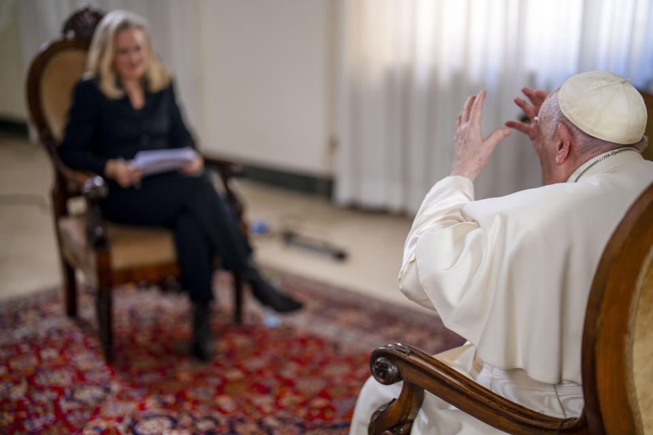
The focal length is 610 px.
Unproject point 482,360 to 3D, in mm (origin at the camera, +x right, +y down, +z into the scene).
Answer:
(279, 256, 1087)

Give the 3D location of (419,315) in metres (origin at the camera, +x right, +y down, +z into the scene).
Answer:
(0.42, 0.45, 2.79)

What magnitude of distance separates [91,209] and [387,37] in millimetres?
2455

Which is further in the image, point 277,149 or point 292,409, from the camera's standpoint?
point 277,149

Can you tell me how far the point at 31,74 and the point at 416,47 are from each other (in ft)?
7.39

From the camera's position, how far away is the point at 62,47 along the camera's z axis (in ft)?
8.91

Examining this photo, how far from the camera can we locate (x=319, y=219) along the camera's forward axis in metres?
4.28

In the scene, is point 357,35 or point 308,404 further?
point 357,35

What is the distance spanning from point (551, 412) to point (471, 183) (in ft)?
1.52

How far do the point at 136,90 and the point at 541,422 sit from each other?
2287 millimetres

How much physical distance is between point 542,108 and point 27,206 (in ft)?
13.8

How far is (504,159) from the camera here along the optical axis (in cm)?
246

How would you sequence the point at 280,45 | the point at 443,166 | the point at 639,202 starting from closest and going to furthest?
the point at 639,202 < the point at 443,166 < the point at 280,45

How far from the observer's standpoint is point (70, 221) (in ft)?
8.61

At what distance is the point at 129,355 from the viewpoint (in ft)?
8.00

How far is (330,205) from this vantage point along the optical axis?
182 inches

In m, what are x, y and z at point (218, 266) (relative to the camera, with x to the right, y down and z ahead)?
(-0.45, 0.20, 2.52)

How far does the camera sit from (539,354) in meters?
1.04

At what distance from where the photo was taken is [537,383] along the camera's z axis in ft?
3.69

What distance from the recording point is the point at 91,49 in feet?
8.77

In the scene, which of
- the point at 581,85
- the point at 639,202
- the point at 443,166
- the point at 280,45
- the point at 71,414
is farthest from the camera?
the point at 280,45

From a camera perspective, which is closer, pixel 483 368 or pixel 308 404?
pixel 483 368

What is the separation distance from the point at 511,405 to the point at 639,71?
2386 millimetres
